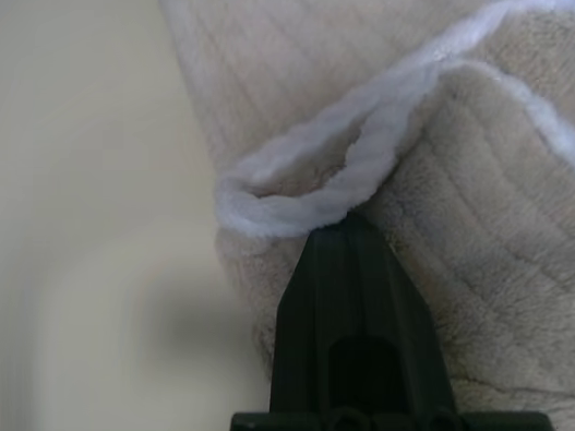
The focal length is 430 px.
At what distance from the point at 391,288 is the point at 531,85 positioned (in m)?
0.08

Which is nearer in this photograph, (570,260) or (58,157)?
(570,260)

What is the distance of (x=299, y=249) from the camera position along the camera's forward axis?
120mm

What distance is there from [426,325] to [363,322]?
0.01 metres

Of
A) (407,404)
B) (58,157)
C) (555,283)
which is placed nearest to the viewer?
(407,404)

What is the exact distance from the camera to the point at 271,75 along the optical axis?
0.14 m

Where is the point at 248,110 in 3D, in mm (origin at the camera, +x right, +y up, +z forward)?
(-13, 35, 143)

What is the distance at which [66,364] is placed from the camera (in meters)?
0.13

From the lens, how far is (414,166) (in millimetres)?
123

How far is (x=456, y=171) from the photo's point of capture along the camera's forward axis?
11.7 centimetres

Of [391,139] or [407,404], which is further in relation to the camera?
[391,139]

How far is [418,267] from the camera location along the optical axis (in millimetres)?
117

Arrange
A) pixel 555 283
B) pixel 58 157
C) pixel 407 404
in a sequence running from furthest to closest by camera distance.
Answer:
pixel 58 157 > pixel 555 283 > pixel 407 404

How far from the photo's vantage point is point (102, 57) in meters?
0.20

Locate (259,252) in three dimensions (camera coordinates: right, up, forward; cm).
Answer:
(-0.8, -1.0, 12.3)

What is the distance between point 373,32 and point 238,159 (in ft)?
0.23

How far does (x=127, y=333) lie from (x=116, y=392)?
16mm

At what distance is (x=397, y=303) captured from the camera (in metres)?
0.09

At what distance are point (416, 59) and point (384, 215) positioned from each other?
5.0cm

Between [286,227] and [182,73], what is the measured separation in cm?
9.4

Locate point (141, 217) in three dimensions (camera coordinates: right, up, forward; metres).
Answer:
(-0.050, -0.001, 0.150)

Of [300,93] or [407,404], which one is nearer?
[407,404]

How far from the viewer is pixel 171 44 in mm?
188
